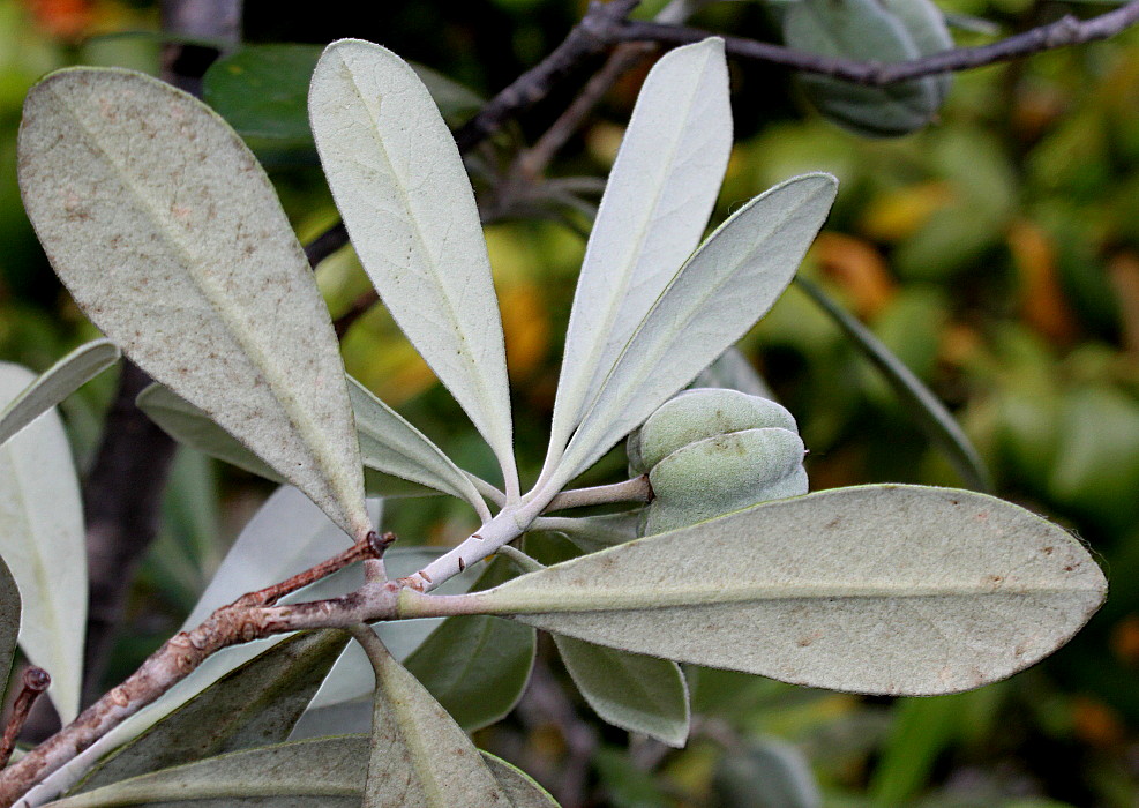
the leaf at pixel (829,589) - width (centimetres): 1.9
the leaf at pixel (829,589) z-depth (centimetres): 14.7
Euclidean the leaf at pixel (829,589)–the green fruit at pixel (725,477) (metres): 0.021
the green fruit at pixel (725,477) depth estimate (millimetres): 163
